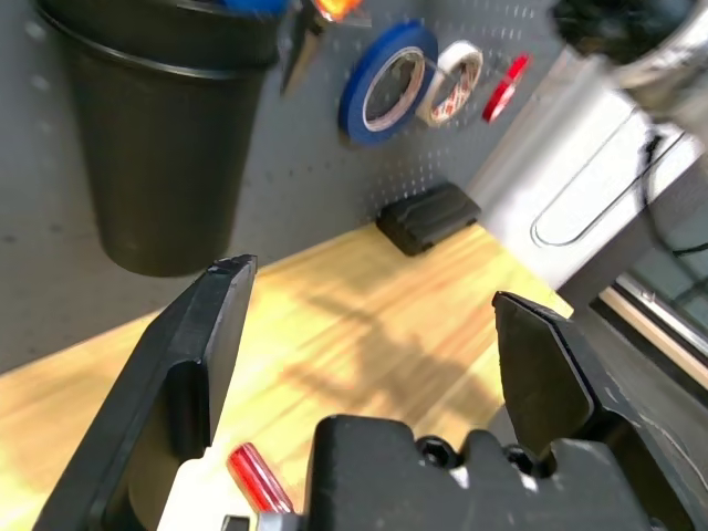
Tell me: the spot at pixel x=128, y=91 or the spot at pixel x=436, y=243, which is nearer the camera? Answer in a sentence.
Answer:
Weighing the spot at pixel x=128, y=91 against the spot at pixel x=436, y=243 for camera distance, the nearer is the spot at pixel x=128, y=91.
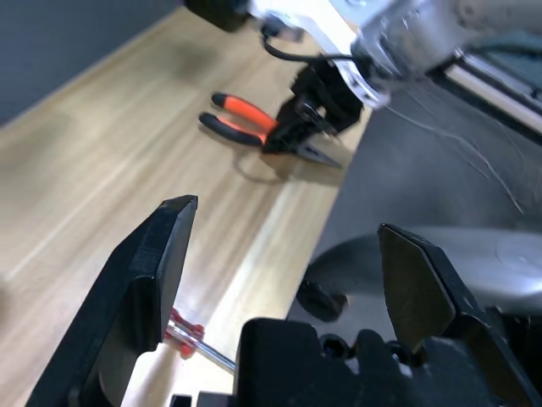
Tell me: the spot at pixel x=290, y=283 or the spot at pixel x=454, y=160, which is nearer the camera? Answer in a sentence.
Answer:
Weighing the spot at pixel x=290, y=283 against the spot at pixel x=454, y=160 for camera distance, the nearer is the spot at pixel x=290, y=283.
